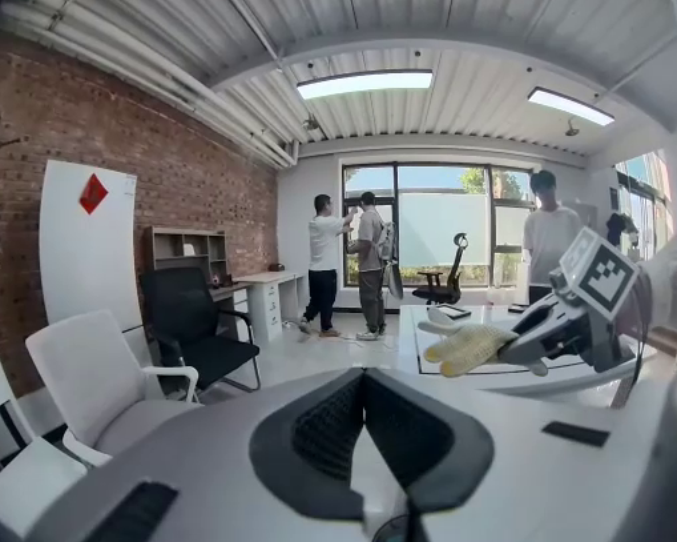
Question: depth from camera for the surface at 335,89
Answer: Around 4.8 feet.

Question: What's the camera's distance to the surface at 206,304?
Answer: Around 4.4 feet.

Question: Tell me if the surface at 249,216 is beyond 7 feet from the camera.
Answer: Yes.

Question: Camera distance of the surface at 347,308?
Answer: Around 11.1 feet.

